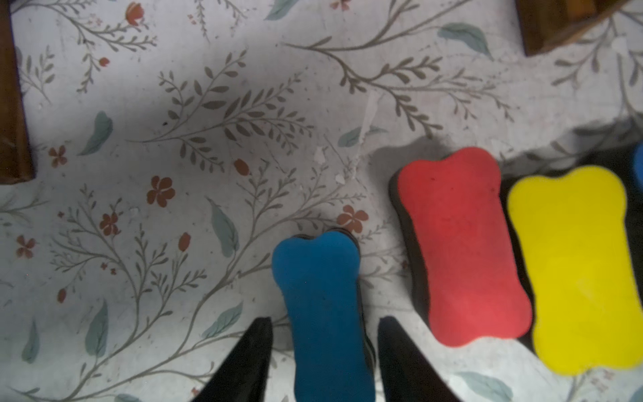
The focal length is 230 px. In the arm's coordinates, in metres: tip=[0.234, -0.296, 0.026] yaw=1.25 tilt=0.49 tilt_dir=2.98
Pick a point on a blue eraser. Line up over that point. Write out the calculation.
Blue eraser: pixel (318, 279)
Where the gripper would land: (321, 328)
Gap right in the picture ≈ -0.001 m
Gap up in the picture ≈ 0.021 m
Picture right, in the arm's axes = (cos(yaw), sin(yaw)) = (cos(1.25), sin(1.25)) = (0.315, 0.949)
Picture up, in the arm's axes = (-sin(yaw), cos(yaw)) = (-0.949, 0.315)
Move = gap right × picture right + gap up × picture up = -0.001 × (0.315, 0.949) + 0.021 × (-0.949, 0.315) = (-0.020, 0.006) m
Target = tip + move = (0.234, -0.296) + (-0.020, 0.006) = (0.214, -0.290) m
Distance to move = √((-0.020)² + 0.006²) = 0.021 m
Lined up before the move (within 0.02 m)? 0.021 ≥ 0.02, so no
